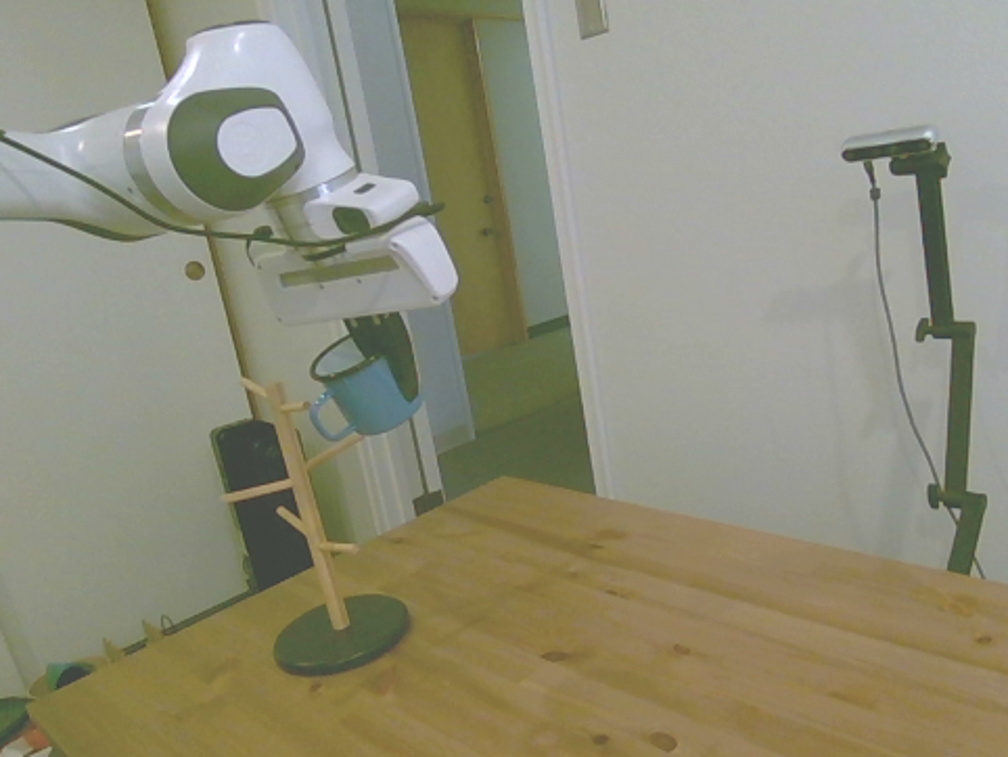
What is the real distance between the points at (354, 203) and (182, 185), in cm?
13.0
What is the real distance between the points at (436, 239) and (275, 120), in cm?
15.4
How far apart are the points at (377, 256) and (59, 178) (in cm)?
23.1
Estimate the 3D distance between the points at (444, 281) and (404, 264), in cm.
3.6
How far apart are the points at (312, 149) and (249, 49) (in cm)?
8.3
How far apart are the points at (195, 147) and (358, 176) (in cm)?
15.5
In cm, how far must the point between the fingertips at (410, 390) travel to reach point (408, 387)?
1.7
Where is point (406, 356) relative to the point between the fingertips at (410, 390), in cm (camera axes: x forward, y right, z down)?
-2.3, 0.2, -3.2
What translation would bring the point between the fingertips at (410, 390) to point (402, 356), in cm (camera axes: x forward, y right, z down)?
-3.0, 0.0, -3.2
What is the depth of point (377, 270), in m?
0.72
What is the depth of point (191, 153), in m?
0.57
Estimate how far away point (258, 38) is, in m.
0.63
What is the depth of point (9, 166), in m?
0.57
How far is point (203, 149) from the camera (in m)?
0.57
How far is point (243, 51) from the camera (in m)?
0.62
